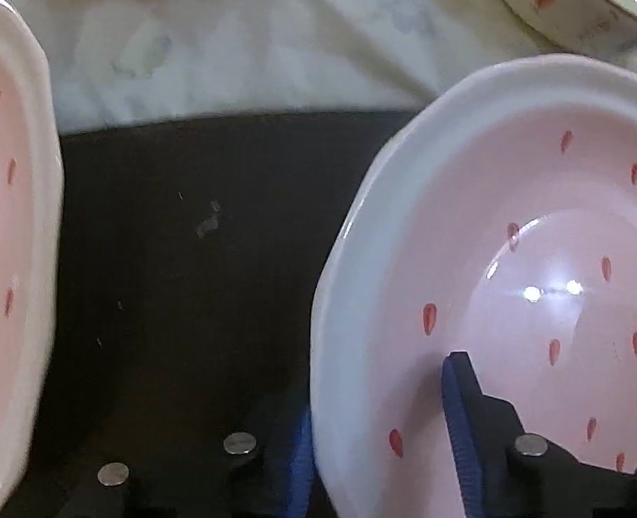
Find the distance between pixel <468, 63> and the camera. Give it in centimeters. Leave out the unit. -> 14.1
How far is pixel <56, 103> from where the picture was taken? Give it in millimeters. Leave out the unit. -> 128
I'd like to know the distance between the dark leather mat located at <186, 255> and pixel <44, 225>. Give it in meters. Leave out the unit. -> 0.047
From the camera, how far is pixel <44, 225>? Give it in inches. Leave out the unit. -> 3.4
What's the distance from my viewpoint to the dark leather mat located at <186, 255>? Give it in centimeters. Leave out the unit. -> 12.5
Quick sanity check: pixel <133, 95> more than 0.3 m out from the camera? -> No
